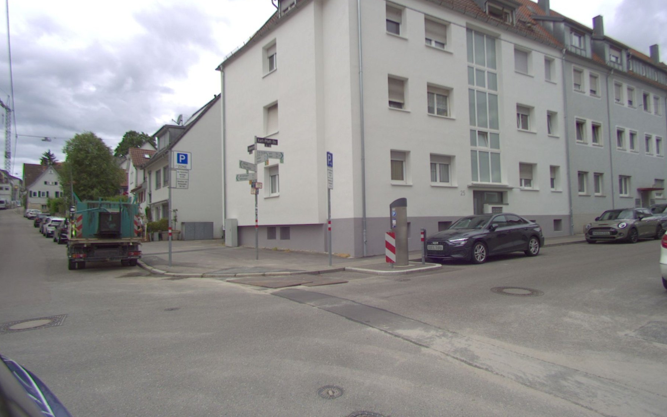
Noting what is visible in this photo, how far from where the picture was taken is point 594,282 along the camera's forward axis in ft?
24.0

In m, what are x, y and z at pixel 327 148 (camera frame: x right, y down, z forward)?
(-0.23, -2.19, 14.01)

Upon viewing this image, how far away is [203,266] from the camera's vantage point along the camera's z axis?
41.3ft

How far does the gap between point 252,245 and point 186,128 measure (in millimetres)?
13624

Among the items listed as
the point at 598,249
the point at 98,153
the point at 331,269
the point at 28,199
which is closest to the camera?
the point at 331,269

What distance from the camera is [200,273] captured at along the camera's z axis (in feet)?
35.6

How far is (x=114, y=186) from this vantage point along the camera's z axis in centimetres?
4639

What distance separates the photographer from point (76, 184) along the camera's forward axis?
44778 mm

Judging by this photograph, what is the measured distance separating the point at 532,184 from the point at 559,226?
282 cm

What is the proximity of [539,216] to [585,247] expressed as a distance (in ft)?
12.3

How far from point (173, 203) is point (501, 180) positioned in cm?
2114

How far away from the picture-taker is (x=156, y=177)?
1154 inches

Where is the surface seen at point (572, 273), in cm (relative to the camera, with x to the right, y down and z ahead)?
(537, 143, 836)

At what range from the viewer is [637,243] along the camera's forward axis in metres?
15.2

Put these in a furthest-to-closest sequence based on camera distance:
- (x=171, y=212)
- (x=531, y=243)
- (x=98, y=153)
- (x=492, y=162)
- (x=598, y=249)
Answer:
(x=98, y=153) → (x=171, y=212) → (x=492, y=162) → (x=598, y=249) → (x=531, y=243)

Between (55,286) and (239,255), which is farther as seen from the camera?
(239,255)

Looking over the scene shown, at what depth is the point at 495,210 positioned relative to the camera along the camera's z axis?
16608mm

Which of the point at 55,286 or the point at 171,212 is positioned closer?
the point at 55,286

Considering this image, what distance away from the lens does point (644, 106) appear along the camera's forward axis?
83.7ft

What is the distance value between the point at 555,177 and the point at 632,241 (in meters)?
5.25

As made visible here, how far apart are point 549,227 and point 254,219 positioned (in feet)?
47.7

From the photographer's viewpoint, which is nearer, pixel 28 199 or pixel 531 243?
pixel 531 243

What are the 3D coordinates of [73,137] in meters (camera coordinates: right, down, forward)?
(-32.79, -8.76, 46.30)
